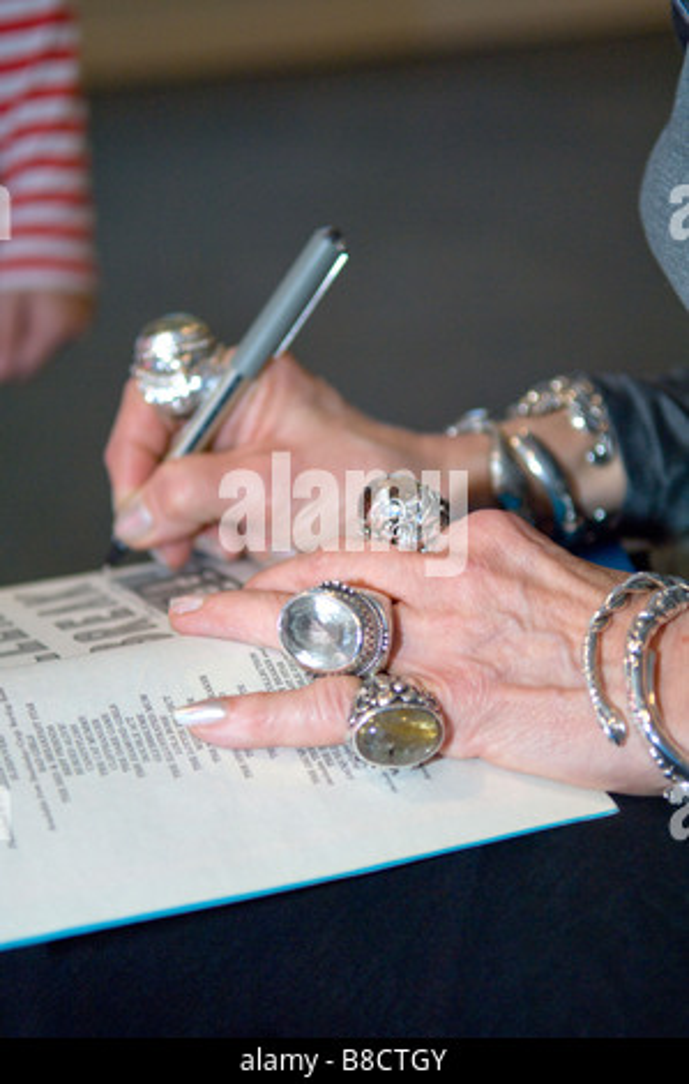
- the silver ring seen at (337,630) compared to the chunky bracelet seen at (540,460), nearer: the silver ring
- the oval yellow stone ring seen at (395,723) width estimate: 25 millimeters
- proximity winner the pen seen at (261,344) vs the oval yellow stone ring seen at (395,723): the oval yellow stone ring
- the pen seen at (261,344) grasp width: 13 millimeters
- the silver ring seen at (337,630) grasp width: 30 millimeters
